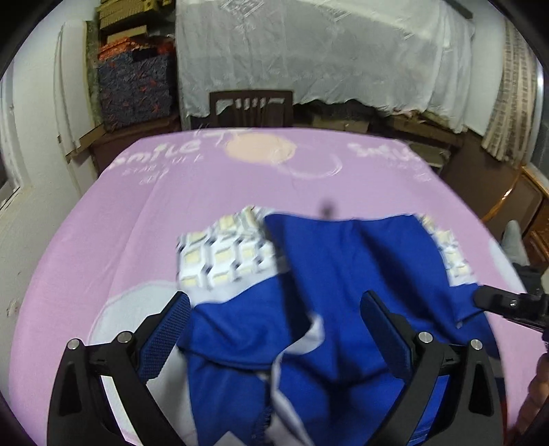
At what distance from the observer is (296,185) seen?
0.337 m

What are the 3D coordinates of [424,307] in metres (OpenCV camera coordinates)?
(0.133, 0.065, 0.147)

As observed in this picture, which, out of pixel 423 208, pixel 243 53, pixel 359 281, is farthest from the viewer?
pixel 243 53

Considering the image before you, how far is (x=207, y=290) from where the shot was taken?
0.547 feet

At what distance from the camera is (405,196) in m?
0.354

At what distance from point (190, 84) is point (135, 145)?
2.067 ft

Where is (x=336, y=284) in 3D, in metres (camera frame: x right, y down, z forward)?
(0.048, 0.041, 0.161)

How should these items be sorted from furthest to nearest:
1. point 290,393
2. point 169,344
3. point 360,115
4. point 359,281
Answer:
point 360,115 → point 359,281 → point 290,393 → point 169,344

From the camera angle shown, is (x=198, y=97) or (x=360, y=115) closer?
(x=198, y=97)

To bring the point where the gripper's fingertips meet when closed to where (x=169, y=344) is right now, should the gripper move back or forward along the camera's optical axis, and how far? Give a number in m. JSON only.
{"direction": "back", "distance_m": 0.047}

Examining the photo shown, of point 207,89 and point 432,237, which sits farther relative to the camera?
point 207,89

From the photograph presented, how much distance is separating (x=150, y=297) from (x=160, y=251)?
0.206 feet

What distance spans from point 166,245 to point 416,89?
1433 millimetres

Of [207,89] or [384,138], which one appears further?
[207,89]

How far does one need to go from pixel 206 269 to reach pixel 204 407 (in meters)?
0.120

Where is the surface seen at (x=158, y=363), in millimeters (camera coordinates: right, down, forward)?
(-51, 57, 69)

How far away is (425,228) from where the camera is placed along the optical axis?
0.678ft

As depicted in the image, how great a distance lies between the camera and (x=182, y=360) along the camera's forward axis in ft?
0.449

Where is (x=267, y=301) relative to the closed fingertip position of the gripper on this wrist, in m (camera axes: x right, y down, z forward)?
(-0.006, 0.019, 0.032)

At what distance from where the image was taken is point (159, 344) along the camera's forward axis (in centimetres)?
7.3

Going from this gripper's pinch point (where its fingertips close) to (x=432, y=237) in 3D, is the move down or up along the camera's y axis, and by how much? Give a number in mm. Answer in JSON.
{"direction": "up", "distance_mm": 31}

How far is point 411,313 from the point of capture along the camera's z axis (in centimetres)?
15.5

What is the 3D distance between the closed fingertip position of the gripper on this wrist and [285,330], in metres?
0.040

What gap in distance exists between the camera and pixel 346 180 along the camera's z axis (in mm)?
363

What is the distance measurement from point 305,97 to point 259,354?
113.8 centimetres

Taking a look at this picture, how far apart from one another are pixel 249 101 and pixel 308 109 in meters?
0.431

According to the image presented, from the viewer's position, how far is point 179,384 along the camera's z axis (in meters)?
0.121
